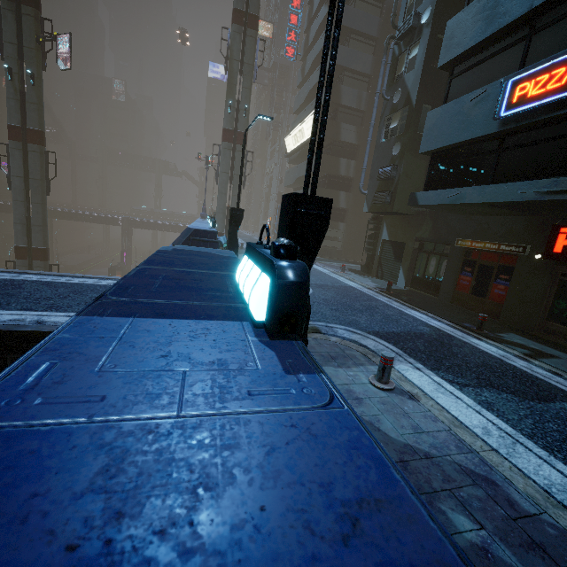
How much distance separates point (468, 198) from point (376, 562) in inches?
419

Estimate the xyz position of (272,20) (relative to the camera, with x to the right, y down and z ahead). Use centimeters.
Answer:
(-207, -4919, 5309)

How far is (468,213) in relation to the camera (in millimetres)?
11398

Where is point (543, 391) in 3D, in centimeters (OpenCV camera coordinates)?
(536, 222, 585)

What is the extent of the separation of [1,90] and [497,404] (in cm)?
11114

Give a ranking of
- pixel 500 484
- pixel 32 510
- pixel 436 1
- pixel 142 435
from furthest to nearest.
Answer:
pixel 436 1
pixel 500 484
pixel 142 435
pixel 32 510

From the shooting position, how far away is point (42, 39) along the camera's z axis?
20125 mm

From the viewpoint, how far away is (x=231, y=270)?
11.1ft

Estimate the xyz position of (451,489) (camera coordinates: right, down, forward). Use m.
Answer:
(1.87, 2.30, 3.16)

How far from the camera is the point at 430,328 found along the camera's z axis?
9.16m

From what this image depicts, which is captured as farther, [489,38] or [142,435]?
[489,38]

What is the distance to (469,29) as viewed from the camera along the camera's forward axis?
9344 millimetres

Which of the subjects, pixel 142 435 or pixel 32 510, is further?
pixel 142 435

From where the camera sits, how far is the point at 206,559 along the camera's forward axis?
0.52 metres

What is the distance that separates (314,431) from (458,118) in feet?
39.4

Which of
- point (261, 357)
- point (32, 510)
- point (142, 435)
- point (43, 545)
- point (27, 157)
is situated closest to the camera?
point (43, 545)

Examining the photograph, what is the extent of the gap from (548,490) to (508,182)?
7475 mm

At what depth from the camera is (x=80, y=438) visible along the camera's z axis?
0.75 m

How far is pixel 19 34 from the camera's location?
786 inches

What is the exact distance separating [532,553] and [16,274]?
12780mm

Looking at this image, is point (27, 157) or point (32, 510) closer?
point (32, 510)

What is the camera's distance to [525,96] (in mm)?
7422

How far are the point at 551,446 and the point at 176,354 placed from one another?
5.64 meters
